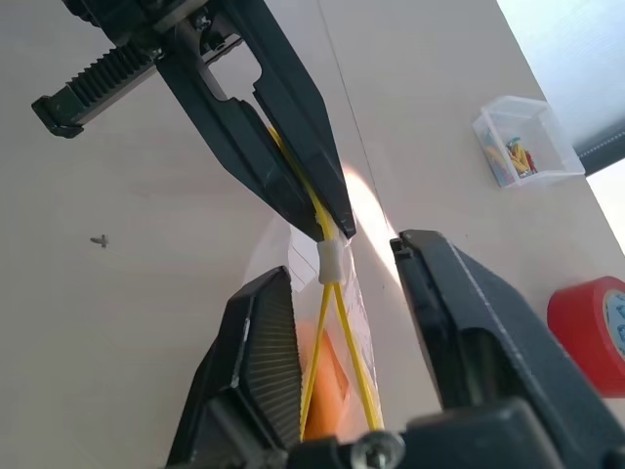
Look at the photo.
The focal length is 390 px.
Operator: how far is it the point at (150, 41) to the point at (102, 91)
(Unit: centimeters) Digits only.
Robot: 2.8
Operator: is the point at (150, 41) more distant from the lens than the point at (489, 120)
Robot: no
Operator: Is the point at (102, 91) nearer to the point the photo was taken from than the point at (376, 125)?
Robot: yes
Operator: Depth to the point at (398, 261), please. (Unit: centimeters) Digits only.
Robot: 7.8
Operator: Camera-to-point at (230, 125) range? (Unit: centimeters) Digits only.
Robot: 11.0
